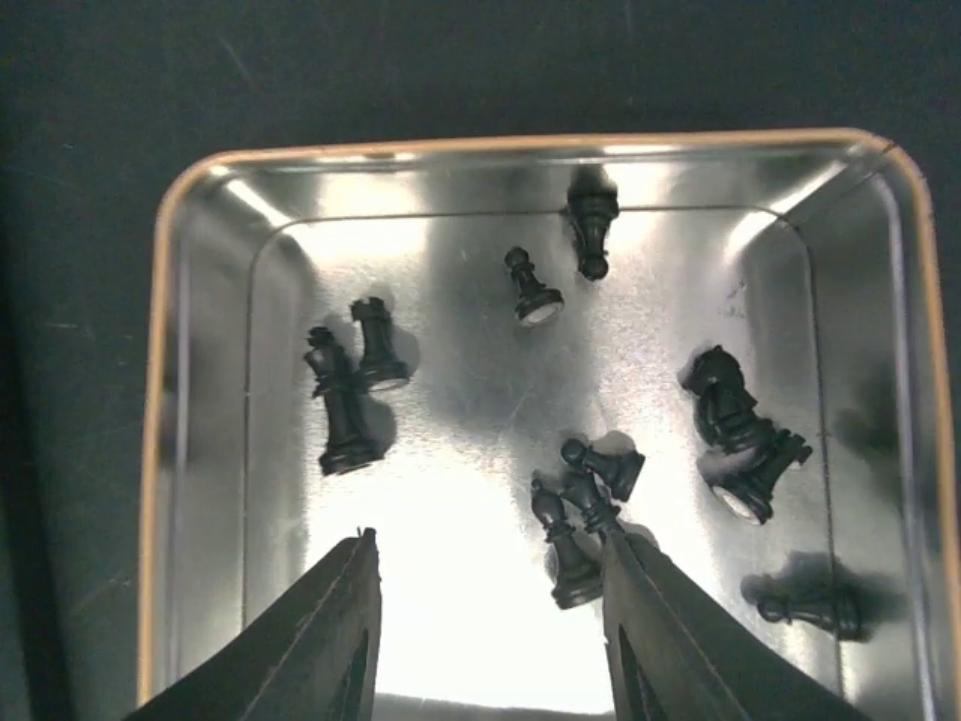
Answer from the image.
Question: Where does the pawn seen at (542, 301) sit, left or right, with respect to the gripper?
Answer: right

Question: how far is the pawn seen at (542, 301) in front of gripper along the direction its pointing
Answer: 9.4 centimetres

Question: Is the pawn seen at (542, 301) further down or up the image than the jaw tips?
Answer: up

